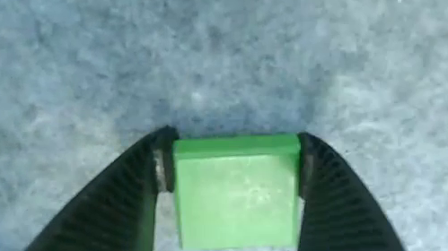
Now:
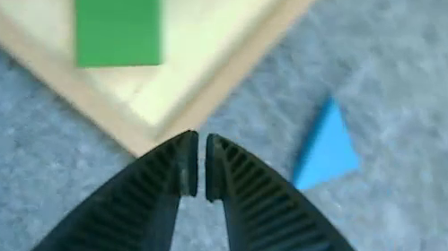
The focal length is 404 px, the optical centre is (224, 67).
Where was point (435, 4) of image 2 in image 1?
[122, 97]
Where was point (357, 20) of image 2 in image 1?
[4, 126]
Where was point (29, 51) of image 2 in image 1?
out of view
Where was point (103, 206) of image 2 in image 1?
on the gripper
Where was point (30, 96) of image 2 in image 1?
out of view
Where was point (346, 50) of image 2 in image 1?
[1, 167]
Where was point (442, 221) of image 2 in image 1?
out of view
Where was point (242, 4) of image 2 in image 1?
out of view
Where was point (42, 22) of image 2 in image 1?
out of view
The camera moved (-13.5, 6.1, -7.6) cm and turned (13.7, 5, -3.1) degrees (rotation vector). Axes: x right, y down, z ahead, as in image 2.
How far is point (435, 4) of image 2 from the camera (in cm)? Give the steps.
In image 1: (122, 97)
Lens distortion: small
Corrected for the turn = (122, 97) rotated by (-13.7, -5, 3.1) degrees = (73, 193)
Disparity in x = 73 - 435 = -362 px
Pixels from centre = 73 - 224 = -151 px
Depth = (focal length × move right - pixels from centre × move ahead) / disparity = (404 × (-13.5) - (-151) × (-7.6)) / (-362) = (-5454 - 1147.6) / (-362) = -6601.6 / (-362) = 18.2 cm
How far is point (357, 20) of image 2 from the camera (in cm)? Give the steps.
In image 1: (4, 126)
Lens distortion: small
Corrected for the turn = (4, 126) rotated by (-13.7, -5, 3.1) degrees = (-67, 222)
Disparity in x = -67 - 357 = -424 px
Pixels from centre = -67 - 224 = -291 px
Depth = (focal length × move right - pixels from centre × move ahead) / disparity = (404 × (-13.5) - (-291) × (-7.6)) / (-424) = (-5454 - 2211.6) / (-424) = -7665.6 / (-424) = 18.1 cm
